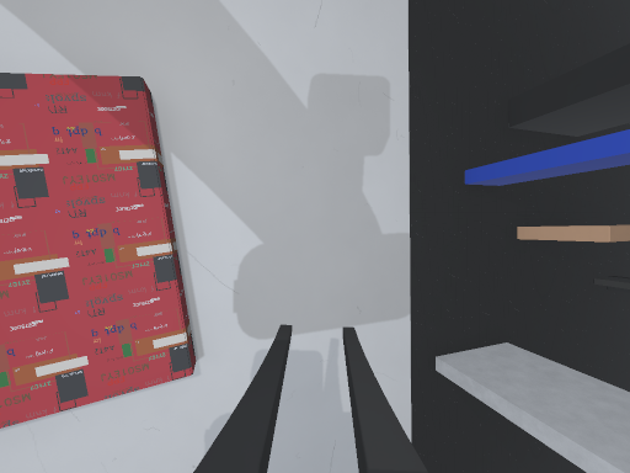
How far from point (457, 409) is the book at (85, 246)?
=> About 1830 mm, straight-line.
How far away from the viewer does the book at (85, 246) sit?
=> Approximately 152 mm.
I want to know how far point (180, 86) is from the camera.
=> Around 181 mm.
From the camera's point of view, is point (180, 177) more than 90 mm away? (Y/N)
=> Y
In this image, which is closer: point (457, 409) or point (291, 434)?
=> Pretty sure it's point (291, 434).
I need the actual distance from point (180, 86) to point (599, 335), not the on-screen one.
=> Straight line: 2706 mm.
